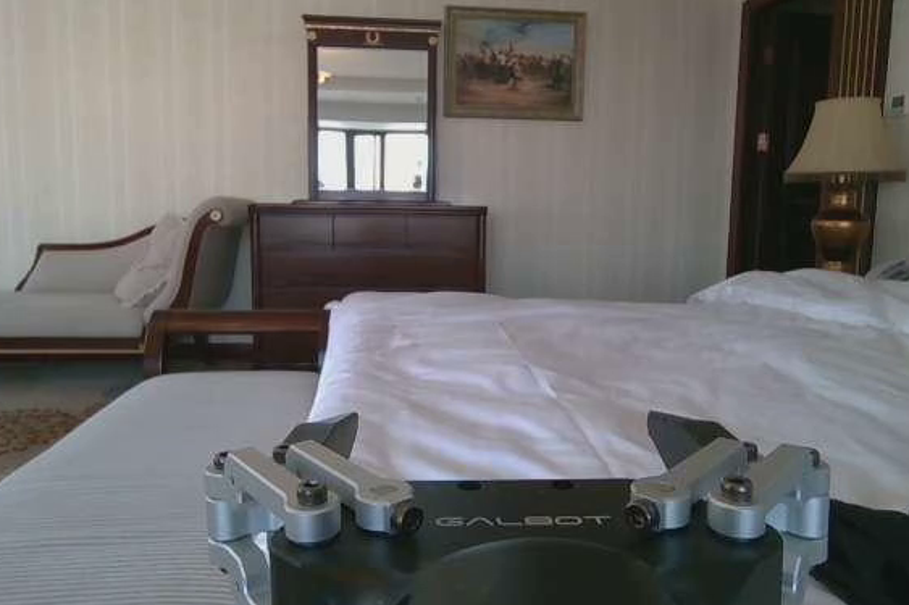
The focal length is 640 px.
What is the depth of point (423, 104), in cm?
351.7
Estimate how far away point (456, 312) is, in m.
1.415
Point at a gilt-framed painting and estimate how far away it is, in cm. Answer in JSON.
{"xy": [515, 62], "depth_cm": 358.7}
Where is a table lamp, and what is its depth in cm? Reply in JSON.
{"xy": [848, 150], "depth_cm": 240.4}
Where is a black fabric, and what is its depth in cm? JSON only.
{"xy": [906, 570], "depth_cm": 39.2}
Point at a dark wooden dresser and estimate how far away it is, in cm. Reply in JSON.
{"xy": [317, 250], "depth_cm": 311.0}
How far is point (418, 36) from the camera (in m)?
3.455
